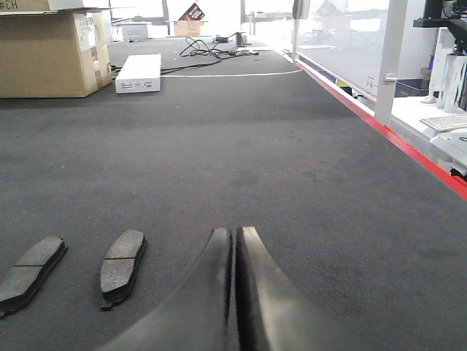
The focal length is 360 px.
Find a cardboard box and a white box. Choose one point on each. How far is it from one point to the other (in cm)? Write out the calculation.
Cardboard box: pixel (54, 54), depth ≈ 111.1 cm
White box: pixel (140, 73), depth ≈ 127.8 cm
Gap across the image ≈ 22.0 cm
Depth gap = 127.8 − 111.1 = 16.7 cm
Straight-line distance = √(gap across the image² + depth gap²) = √(22.0² + 16.7²) = 27.6 cm
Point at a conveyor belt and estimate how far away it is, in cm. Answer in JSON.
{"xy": [193, 157], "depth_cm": 68.0}
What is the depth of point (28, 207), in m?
0.530
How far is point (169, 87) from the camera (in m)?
1.283
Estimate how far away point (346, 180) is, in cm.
57.6
